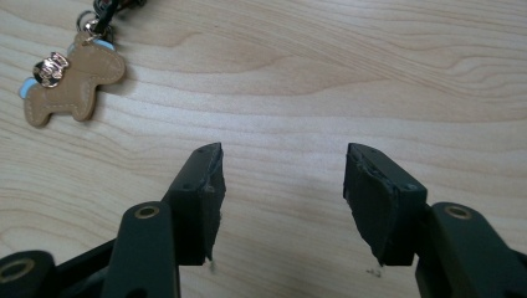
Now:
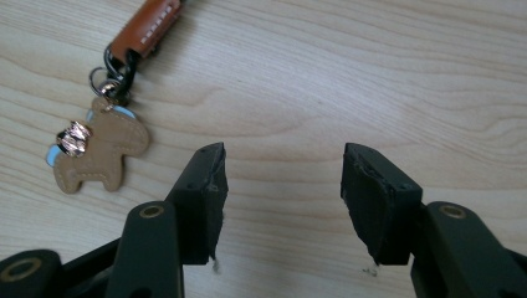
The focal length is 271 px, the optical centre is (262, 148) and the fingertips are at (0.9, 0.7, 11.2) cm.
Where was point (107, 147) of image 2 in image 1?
[83, 77]
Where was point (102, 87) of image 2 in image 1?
[87, 23]
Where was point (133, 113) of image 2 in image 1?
[113, 46]
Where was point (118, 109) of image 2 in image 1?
[99, 43]
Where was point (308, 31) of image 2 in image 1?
out of view
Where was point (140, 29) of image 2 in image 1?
out of view
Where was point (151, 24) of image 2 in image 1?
out of view
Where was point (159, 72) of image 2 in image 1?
[142, 20]
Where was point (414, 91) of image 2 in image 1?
[380, 35]
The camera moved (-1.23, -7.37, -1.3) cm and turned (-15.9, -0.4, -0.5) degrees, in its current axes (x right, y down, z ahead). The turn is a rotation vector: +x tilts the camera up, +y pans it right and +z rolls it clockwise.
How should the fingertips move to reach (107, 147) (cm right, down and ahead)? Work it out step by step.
Match in image 1: (83, 77)
Lens distortion: small
Without the rotation = (83, 77) rotated by (15.9, 0.4, 0.5) degrees = (65, -13)
Parallax in y = -13 − 147 = -160 px
Pixels from centre = -13 − 148 = -161 px
Depth = (focal length × move down − pixels from centre × move ahead) / parallax = (271 × (-7.37) − (-161) × (-1.3)) / (-160) = (-1997.27 − 209.3) / (-160) = -2206.57 / (-160) = 13.8 cm
Right of the camera = (x − centre x) × depth / focal length = (107 − 262) × 13.8 / 271 = -7.9 cm
Down from the camera = (y − centre y) × depth / focal length = (147 − 148) × 13.8 / 271 = -0.1 cm
Offset = (right, down, depth) − fingertips = (-7.9, -0.1, 13.8) − (0.9, 0.7, 11.2) = (-8.8, -0.8, 2.6) cm
Between the fingers? no
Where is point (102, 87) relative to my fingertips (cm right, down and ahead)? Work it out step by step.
Match in image 1: (87, 23)
Lens distortion: small
Without the rotation = (87, 23) rotated by (15.9, 0.4, 0.5) degrees = (57, -86)
Parallax in y = -86 − 87 = -173 px
Pixels from centre = -86 − 148 = -234 px
Depth = (focal length × move down − pixels from centre × move ahead) / parallax = (271 × (-7.37) − (-234) × (-1.3)) / (-173) = (-1997.27 − 304.2) / (-173) = -2301.47 / (-173) = 13.3 cm
Right of the camera = (x − centre x) × depth / focal length = (102 − 262) × 13.3 / 271 = -7.9 cm
Down from the camera = (y − centre y) × depth / focal length = (87 − 148) × 13.3 / 271 = -3.0 cm
Offset = (right, down, depth) − fingertips = (-7.9, -3.0, 13.3) − (0.9, 0.7, 11.2) = (-8.8, -3.7, 2.1) cm
Between the fingers? no
